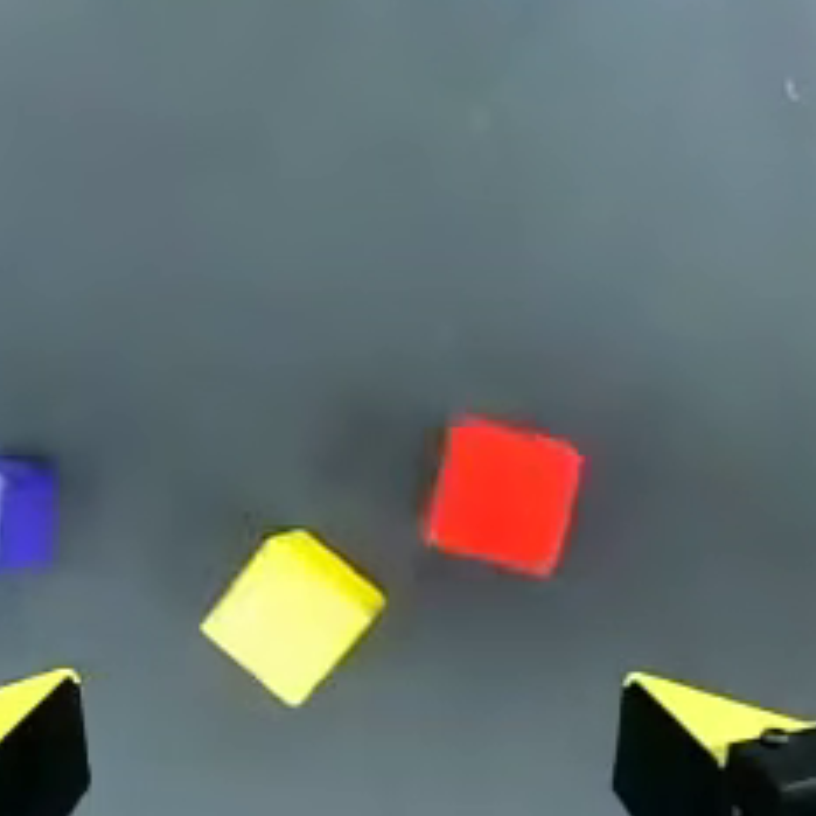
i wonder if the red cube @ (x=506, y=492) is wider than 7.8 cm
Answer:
no
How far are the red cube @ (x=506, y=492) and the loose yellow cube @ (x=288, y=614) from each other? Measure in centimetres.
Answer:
About 5.8 cm apart.
